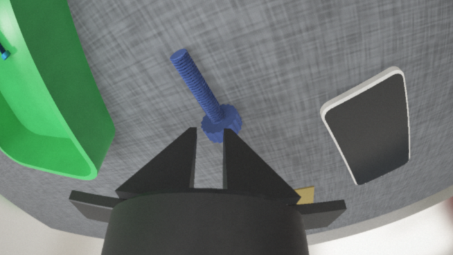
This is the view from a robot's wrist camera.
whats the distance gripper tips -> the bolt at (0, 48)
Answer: 19.9 cm
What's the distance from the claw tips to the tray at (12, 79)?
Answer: 20.9 cm
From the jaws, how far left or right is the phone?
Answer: 14.0 cm to the right
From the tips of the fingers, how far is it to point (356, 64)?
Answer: 11.4 cm
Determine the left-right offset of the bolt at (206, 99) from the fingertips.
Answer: 0.3 cm to the left
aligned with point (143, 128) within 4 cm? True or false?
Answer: False
